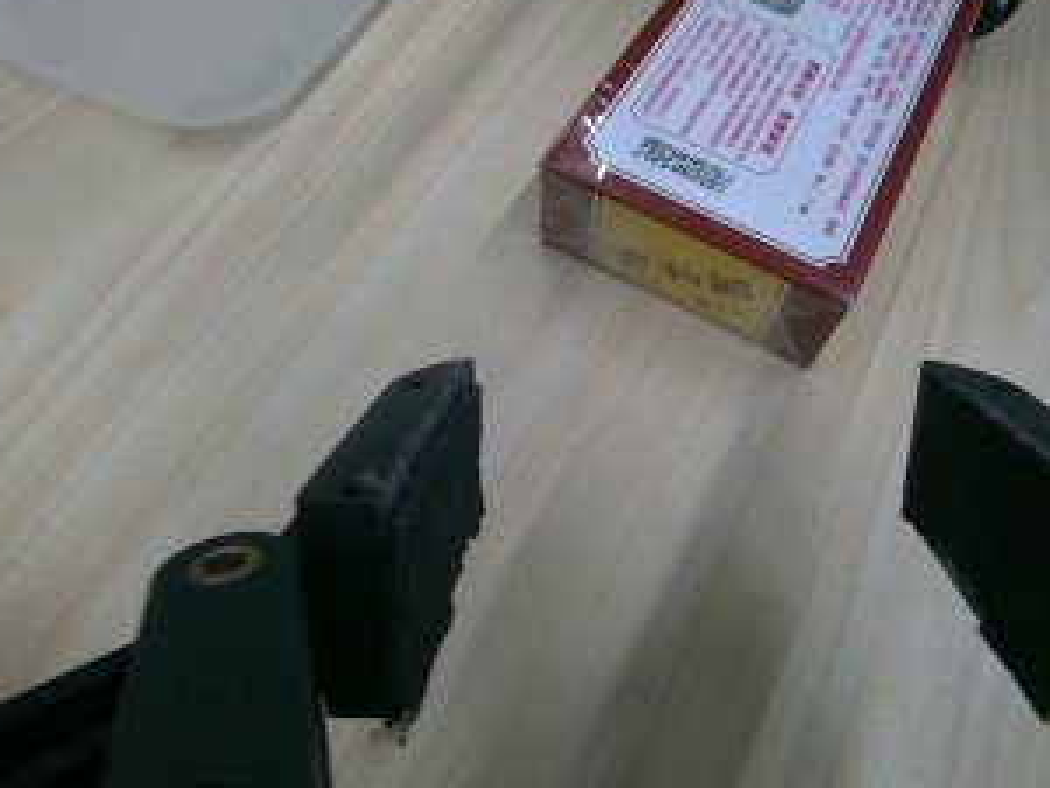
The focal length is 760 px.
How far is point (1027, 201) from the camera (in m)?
0.173
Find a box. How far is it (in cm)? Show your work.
Location: (726, 166)
Edges: (638, 36), (909, 168)
Size in the image = sqrt((909 - 638)**2 + (168 - 36)**2) = 301 px
True size ~ 5.8 cm
Distance from the camera = focal length * true size / size in the image = 760 * 5.8 / 301 = 14.6 cm
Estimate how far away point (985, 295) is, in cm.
16.0
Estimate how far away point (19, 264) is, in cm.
14.0
